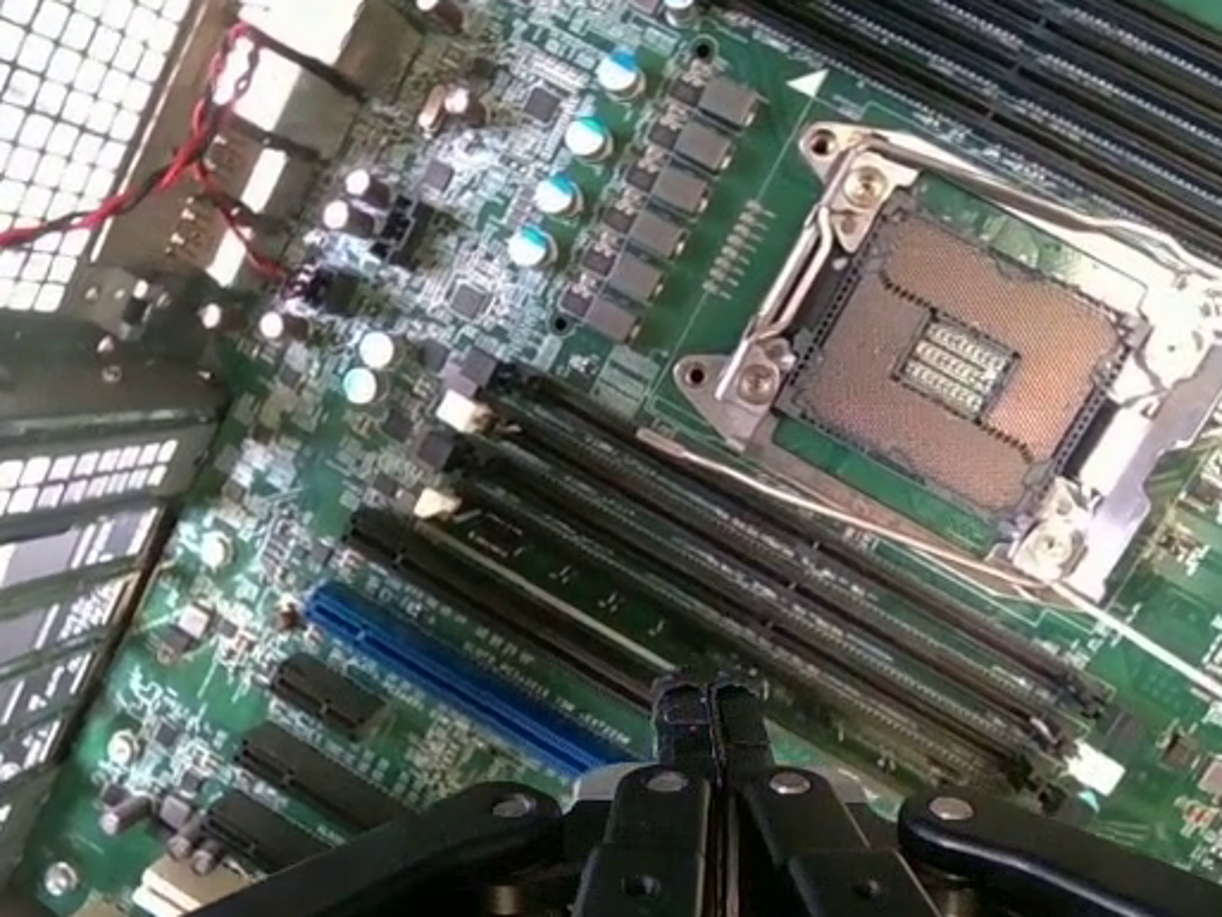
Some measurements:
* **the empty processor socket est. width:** 60 mm
